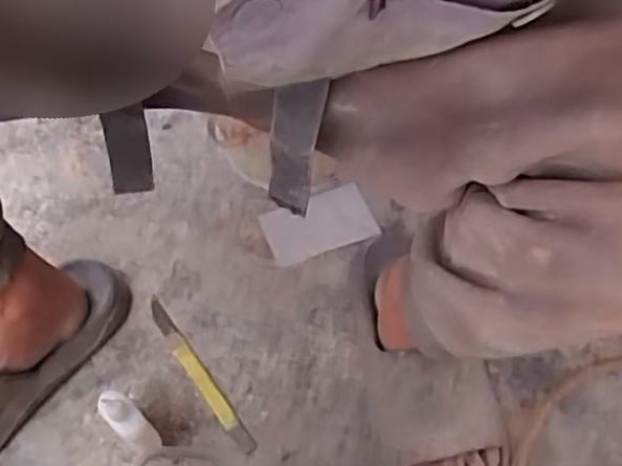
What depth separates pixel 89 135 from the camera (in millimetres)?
844

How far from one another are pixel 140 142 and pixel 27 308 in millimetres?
210

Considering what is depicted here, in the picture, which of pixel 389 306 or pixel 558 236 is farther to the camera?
pixel 389 306

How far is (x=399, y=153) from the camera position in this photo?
392 millimetres

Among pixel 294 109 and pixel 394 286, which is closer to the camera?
pixel 294 109

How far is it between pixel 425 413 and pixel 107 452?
288 millimetres

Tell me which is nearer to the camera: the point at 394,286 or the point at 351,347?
the point at 394,286

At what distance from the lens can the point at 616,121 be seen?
0.855ft

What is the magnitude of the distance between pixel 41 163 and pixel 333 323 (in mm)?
389

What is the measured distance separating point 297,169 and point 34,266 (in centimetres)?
28.9

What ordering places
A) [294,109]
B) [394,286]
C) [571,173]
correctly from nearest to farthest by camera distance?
[571,173], [294,109], [394,286]

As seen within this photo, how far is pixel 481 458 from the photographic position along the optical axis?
0.613m

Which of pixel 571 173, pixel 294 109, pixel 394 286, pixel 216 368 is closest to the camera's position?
pixel 571 173

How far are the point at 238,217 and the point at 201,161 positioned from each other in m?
0.089

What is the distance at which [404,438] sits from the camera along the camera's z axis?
590mm

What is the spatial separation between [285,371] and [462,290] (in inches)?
10.86

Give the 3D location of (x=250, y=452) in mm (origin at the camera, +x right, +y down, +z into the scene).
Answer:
(-54, 196, 645)

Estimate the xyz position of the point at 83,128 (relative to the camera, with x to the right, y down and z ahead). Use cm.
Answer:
(-27.2, -12.5, 84.9)

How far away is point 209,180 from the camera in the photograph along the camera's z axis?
808mm

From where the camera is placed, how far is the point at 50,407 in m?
0.670

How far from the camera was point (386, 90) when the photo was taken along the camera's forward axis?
1.285 feet

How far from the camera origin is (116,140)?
0.502 metres

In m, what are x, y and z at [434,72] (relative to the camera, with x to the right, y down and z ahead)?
(0.060, -0.078, 0.353)
